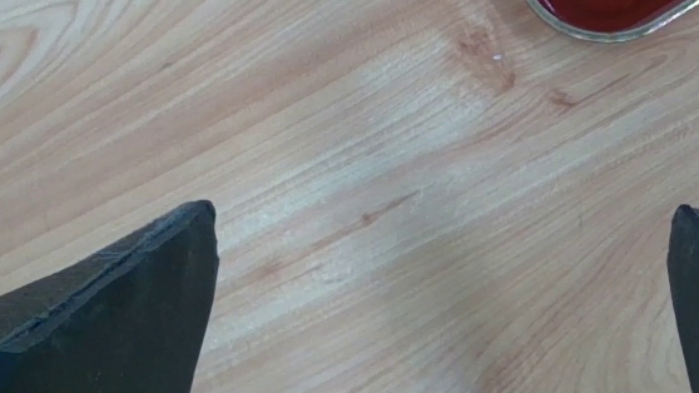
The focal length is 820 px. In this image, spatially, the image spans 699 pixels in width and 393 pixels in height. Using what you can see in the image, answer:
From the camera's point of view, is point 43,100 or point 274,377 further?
point 43,100

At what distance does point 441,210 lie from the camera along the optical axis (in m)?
0.272

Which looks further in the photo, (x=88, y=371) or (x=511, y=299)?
(x=511, y=299)

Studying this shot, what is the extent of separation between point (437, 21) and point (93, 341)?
7.99 inches

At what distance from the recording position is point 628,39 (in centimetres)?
24.3

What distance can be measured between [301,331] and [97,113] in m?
0.111

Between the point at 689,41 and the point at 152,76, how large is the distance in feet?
0.626

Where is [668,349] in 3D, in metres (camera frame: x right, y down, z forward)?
(0.100, 0.048, 0.249)

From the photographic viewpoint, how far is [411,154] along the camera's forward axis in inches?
10.90

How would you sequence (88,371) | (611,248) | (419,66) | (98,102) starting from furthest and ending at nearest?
(98,102) > (419,66) > (611,248) > (88,371)

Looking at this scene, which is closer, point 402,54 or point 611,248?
point 611,248

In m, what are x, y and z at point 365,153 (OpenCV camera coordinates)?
(0.006, -0.015, 0.281)

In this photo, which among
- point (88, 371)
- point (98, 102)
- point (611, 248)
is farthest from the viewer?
point (98, 102)

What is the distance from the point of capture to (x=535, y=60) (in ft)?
0.884

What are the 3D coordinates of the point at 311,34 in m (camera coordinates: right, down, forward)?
(-0.013, -0.058, 0.291)

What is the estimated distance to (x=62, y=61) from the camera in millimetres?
314

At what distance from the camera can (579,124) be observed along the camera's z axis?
263 millimetres

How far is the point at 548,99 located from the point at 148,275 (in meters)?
0.180

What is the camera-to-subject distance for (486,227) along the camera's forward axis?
0.268 m

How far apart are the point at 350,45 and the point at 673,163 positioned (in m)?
0.118

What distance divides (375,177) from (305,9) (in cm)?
6.7

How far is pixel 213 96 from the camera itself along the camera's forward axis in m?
0.297

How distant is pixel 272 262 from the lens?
0.936 feet
